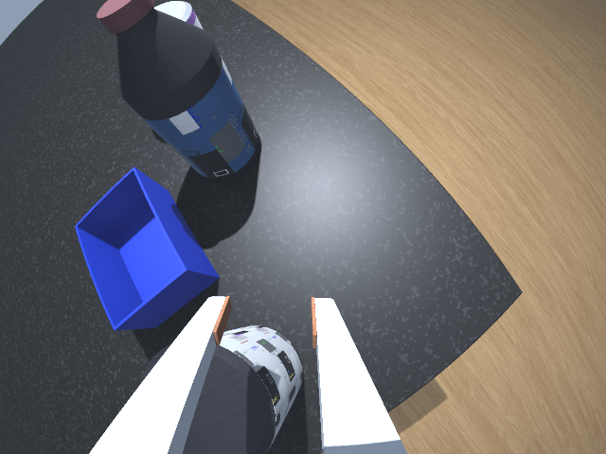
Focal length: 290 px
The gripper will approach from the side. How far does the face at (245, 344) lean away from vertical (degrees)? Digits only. 0
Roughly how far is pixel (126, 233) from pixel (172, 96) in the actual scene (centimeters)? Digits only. 17.9
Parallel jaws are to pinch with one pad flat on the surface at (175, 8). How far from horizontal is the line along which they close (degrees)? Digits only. 90
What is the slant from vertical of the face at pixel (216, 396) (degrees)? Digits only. 90
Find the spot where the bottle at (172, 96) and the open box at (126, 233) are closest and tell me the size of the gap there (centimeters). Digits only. 3.6
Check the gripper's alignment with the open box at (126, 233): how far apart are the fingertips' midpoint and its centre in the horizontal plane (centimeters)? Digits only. 14.8
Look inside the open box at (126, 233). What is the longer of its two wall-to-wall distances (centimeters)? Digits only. 10.0
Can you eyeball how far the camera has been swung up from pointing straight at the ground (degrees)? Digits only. 16
